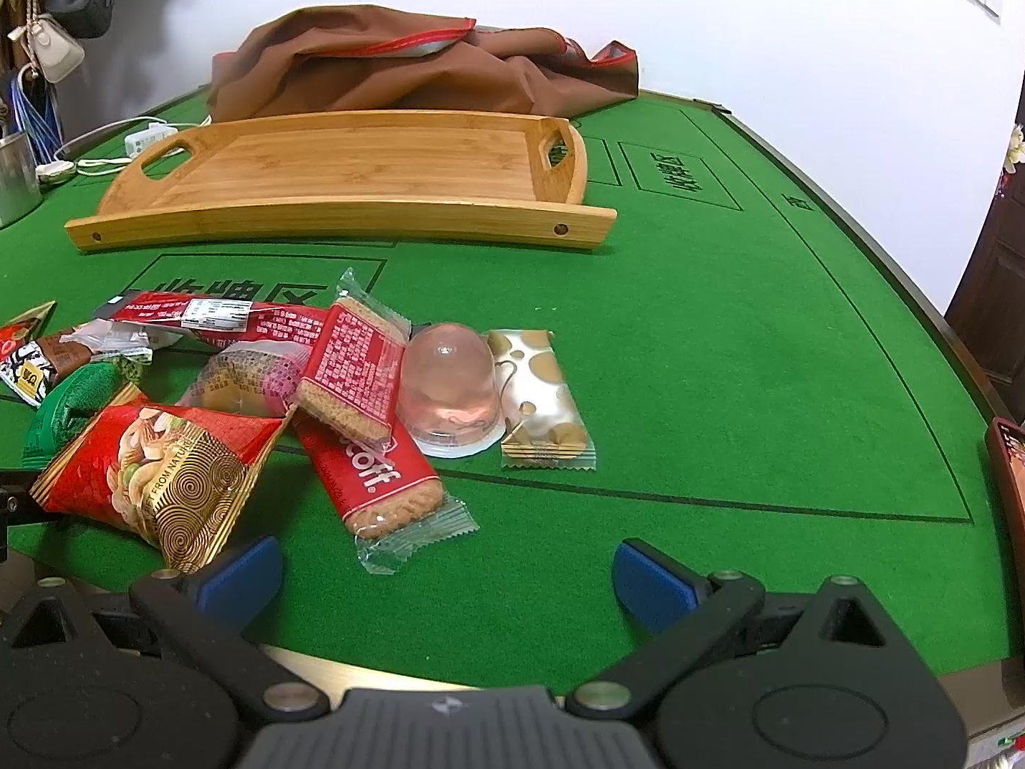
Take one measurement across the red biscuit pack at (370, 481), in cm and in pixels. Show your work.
Real size: about 3.4 cm
Endpoints: (332, 501), (422, 454)
Apparent size = sqrt((422 - 332)^2 + (501 - 454)^2) = 102 px
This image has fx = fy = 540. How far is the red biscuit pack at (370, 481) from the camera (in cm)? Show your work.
Distance from the camera = focal length * real size / apparent size = 540 * 3.4 / 102 = 18.0 cm
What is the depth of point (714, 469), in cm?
18.6
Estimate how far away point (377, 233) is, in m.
0.308
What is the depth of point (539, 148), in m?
0.403
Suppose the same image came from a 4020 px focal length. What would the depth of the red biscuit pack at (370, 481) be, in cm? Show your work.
Distance from the camera = focal length * real size / apparent size = 4020 * 3.4 / 102 = 134.0 cm
